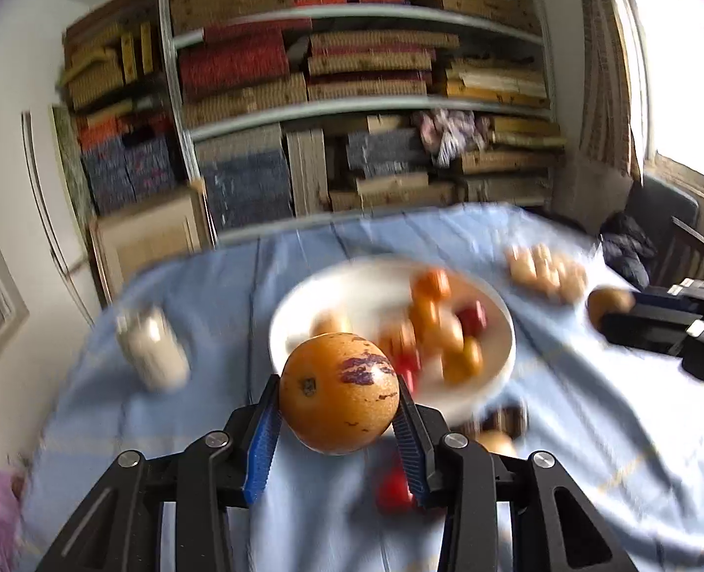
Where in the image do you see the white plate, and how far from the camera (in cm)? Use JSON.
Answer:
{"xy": [499, 364], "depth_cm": 24.9}

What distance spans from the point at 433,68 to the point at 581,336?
146.2cm

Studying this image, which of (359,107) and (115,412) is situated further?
(359,107)

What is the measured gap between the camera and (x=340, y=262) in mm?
501

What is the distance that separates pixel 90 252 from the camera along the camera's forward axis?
1.10m

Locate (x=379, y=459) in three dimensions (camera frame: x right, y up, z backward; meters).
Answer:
(0.023, -0.138, -0.215)

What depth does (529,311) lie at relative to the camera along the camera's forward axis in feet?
1.16

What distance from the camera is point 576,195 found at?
52.08 inches

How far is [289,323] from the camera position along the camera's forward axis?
334mm

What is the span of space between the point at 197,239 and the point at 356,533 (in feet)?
4.25

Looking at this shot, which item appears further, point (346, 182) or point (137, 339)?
point (346, 182)

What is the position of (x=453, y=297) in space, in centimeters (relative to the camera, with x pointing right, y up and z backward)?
(12.7, -1.3, -36.6)

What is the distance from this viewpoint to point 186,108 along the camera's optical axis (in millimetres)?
993

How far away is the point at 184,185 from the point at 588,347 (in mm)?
1448

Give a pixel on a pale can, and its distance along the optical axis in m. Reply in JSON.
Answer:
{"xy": [156, 352], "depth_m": 0.267}

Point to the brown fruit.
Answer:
[608, 305]

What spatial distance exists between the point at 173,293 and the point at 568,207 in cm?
190.0

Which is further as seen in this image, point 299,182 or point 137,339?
point 299,182

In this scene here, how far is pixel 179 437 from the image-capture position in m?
0.24

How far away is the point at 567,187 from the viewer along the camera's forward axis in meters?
1.37
